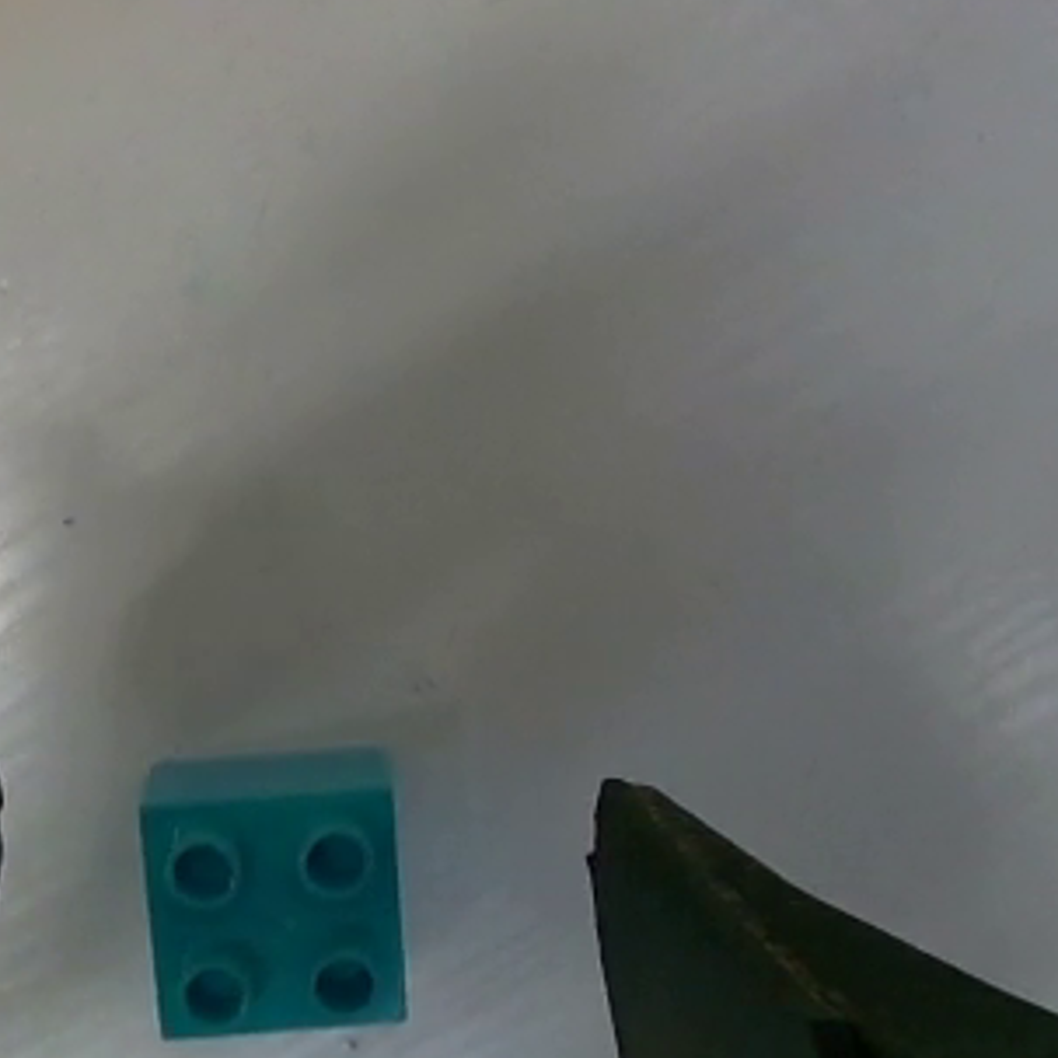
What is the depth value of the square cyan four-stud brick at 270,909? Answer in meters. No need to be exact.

It's roughly 0.17 m from the lens.

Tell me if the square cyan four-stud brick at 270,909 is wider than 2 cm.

Yes

